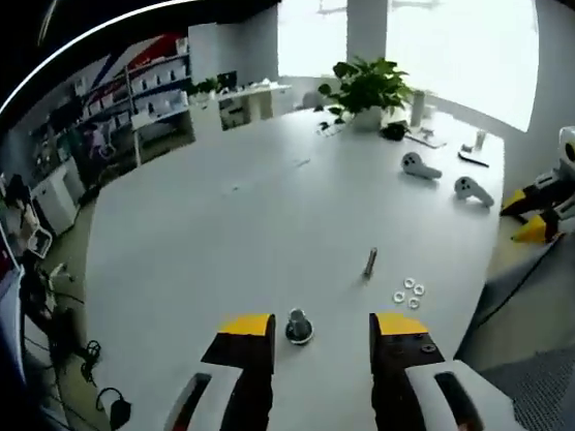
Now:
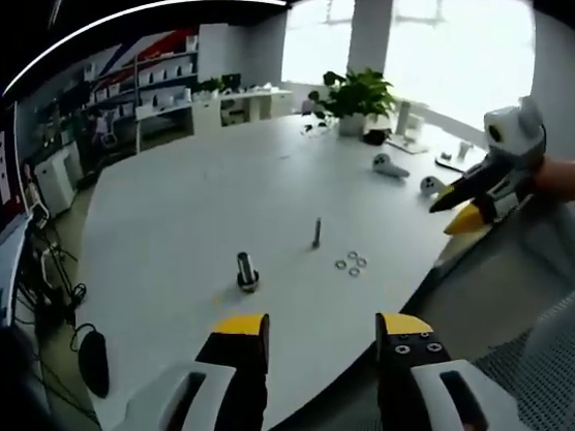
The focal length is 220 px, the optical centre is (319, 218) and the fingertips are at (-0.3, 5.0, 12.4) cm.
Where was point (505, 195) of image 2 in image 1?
[568, 217]
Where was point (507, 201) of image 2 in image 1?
[569, 223]
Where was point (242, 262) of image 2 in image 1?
[295, 319]
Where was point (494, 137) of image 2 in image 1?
[569, 156]
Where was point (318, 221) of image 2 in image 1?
[372, 251]
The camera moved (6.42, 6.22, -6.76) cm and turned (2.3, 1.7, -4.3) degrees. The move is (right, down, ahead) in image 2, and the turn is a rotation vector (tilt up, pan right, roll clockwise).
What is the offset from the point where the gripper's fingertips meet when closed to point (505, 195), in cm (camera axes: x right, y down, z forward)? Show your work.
In image 1: (568, 217)
Lens distortion: too large to triangulate
Depth by eye: about 17.7 cm
Right of the camera: about 20.6 cm
Down from the camera: about -2.5 cm
From the fingertips = (right, down, depth) - fingertips = (20.6, -2.5, 17.7) - (-0.3, 5.0, 12.4) = (20.9, -7.5, 5.3) cm
Would the fingertips close on that exact spot? no
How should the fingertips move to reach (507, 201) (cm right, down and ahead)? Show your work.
In image 1: (569, 223)
Lens distortion: too large to triangulate
Depth by eye: about 17.6 cm
Right of the camera: about 20.8 cm
Down from the camera: about -1.9 cm
From the fingertips = (right, down, depth) - fingertips = (20.8, -1.9, 17.6) - (-0.3, 5.0, 12.4) = (21.1, -6.9, 5.2) cm
Would the fingertips close on that exact spot? no
